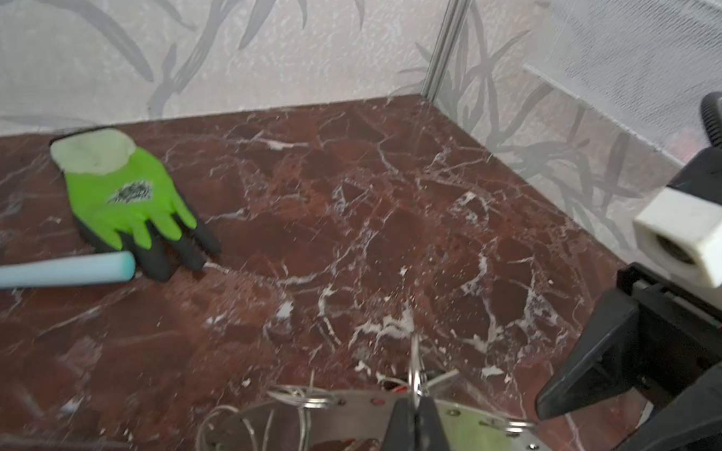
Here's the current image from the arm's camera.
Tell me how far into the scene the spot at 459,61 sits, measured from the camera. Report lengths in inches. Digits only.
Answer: 33.3
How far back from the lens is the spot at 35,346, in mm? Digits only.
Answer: 348
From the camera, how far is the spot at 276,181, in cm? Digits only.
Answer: 55.0
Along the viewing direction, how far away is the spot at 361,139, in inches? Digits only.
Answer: 26.9
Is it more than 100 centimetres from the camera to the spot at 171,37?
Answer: no
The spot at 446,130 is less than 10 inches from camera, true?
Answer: no
